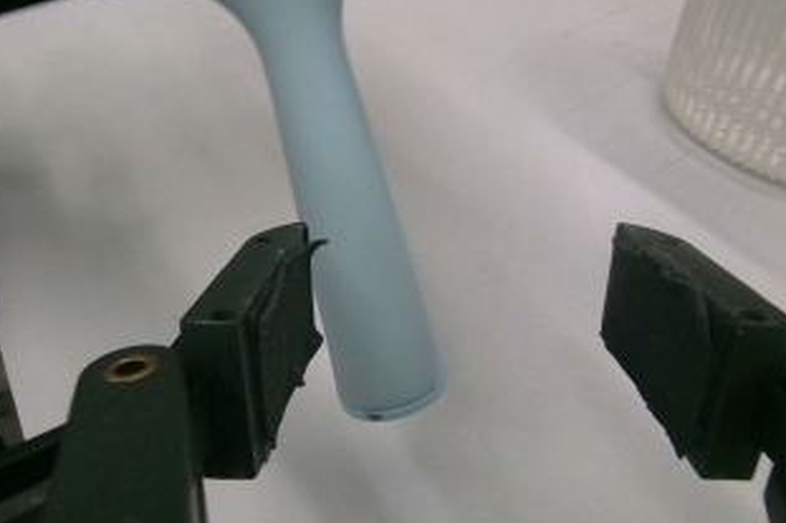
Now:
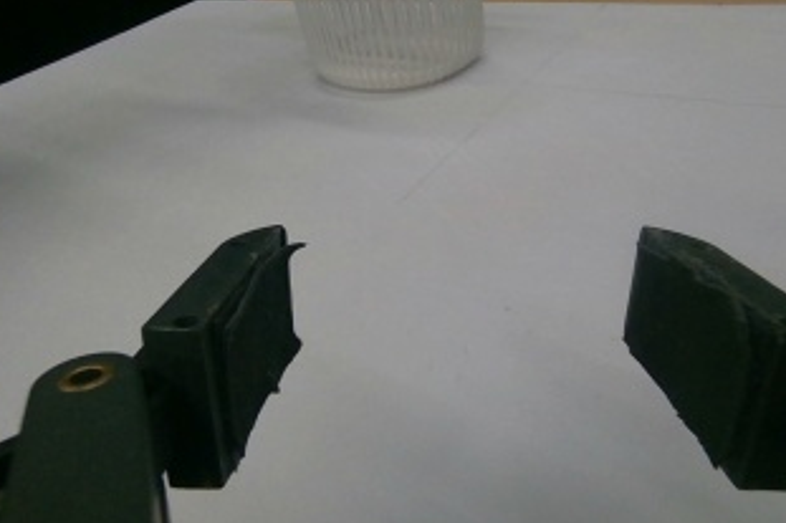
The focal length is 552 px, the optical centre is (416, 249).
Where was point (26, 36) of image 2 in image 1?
out of view
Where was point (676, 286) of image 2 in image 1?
on the gripper
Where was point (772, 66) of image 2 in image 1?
out of view
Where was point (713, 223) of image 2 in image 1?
out of view
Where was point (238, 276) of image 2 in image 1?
on the gripper
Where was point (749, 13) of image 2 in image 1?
out of view
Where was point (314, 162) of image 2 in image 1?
hidden
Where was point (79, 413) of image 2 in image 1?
on the gripper
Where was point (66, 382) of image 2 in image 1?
on the gripper
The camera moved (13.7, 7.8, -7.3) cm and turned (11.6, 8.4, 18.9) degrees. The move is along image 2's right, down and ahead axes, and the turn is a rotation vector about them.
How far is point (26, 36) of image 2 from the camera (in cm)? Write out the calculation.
In image 1: out of view, so can't triangulate
Depth by eye ≈ 69.9 cm
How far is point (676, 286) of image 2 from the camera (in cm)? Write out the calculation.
In image 1: it moves with the camera, so can't triangulate
Depth by eye ≈ 8.7 cm
